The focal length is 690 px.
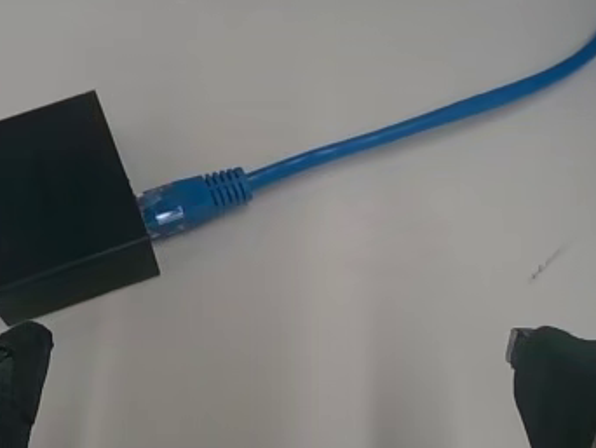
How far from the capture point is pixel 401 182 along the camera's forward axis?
0.679ft

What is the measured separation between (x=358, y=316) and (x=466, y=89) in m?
0.09

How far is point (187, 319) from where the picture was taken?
18.5cm

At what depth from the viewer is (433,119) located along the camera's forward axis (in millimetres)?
216

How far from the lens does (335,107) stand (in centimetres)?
21.9

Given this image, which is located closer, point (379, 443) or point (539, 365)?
point (539, 365)

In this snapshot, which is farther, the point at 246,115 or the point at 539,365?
the point at 246,115

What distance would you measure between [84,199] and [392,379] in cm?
9.3

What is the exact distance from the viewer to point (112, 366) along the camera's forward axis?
0.583 feet

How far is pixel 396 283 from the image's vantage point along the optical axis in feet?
0.63

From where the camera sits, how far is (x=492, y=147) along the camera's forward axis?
0.705ft

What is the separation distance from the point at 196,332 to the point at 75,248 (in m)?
0.04

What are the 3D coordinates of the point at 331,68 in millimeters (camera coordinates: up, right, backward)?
(49, 10, -227)

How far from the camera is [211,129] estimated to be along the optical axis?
212mm

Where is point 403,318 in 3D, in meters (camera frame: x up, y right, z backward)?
(-0.025, 0.028, -0.186)

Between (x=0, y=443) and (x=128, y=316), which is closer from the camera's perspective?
(x=0, y=443)

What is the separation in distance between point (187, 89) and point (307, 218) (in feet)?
0.20

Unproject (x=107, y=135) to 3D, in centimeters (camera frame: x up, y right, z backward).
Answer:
(2.4, -5.2, -18.7)

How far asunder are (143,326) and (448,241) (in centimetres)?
8.8

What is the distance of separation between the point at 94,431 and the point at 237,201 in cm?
7.5

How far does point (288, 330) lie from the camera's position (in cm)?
18.4
